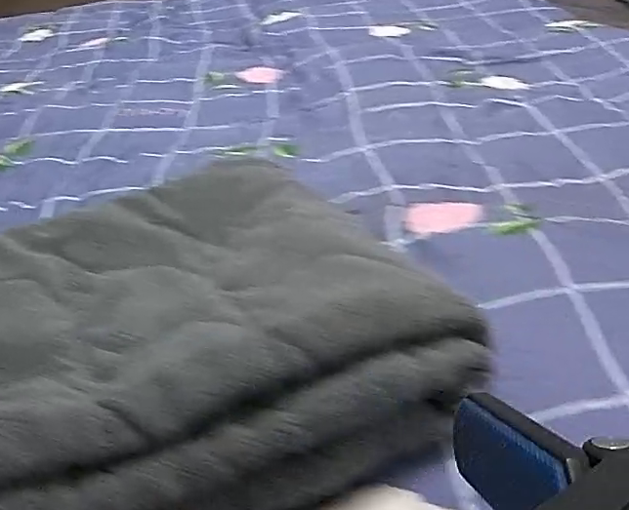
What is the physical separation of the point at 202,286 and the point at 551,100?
1.303 ft

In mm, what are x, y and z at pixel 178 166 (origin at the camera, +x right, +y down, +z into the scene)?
(-92, -61, 489)

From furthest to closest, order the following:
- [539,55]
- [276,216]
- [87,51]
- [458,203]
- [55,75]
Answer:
[87,51] > [55,75] > [539,55] > [458,203] > [276,216]

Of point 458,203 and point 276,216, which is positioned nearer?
point 276,216

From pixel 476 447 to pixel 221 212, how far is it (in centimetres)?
19.2

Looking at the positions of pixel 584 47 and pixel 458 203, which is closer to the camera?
pixel 458 203

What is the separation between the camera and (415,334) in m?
0.22

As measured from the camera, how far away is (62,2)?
1.83 meters

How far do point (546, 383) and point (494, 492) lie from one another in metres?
0.14

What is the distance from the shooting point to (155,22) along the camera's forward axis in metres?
0.97

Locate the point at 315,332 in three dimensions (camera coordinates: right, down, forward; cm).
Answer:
(0.1, 2.2, 21.1)

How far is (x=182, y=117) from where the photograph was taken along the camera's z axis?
23.33 inches

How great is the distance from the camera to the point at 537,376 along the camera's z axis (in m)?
0.25

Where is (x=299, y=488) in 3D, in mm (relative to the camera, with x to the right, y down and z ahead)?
(-3, 69, 208)

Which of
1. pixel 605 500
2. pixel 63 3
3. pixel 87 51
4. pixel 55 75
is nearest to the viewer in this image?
pixel 605 500

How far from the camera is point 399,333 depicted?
0.705ft

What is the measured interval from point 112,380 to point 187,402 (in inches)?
1.03

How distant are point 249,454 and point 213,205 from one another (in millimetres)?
133

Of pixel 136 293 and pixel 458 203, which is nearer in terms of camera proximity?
pixel 136 293

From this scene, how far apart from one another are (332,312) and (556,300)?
12.5 cm

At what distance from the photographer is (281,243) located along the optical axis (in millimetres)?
264

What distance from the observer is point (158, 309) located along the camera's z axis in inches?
9.61

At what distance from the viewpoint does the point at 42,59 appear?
82.0cm
